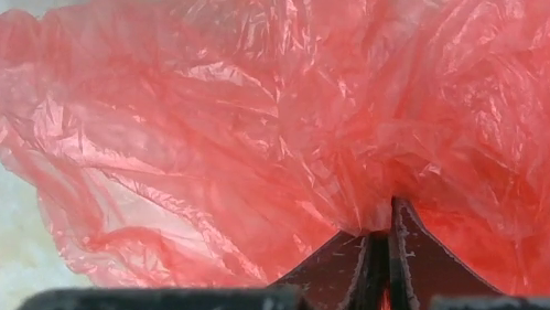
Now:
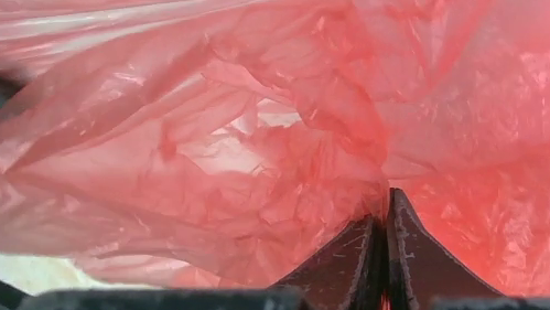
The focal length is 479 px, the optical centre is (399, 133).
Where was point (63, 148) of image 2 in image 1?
out of view
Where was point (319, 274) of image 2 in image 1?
on the gripper
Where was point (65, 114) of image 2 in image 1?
out of view
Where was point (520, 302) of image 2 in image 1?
on the gripper
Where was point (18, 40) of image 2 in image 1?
out of view
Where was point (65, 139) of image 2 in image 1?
out of view
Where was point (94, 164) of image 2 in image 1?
out of view
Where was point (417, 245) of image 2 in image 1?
on the gripper
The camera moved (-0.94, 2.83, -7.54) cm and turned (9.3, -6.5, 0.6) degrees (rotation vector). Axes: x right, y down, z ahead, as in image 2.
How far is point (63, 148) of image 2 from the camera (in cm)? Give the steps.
Same point in image 1: out of view, so can't triangulate
Depth by eye: about 29.4 cm
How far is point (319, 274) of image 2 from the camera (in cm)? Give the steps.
Same point in image 1: it moves with the camera, so can't triangulate
Depth by eye: about 8.3 cm
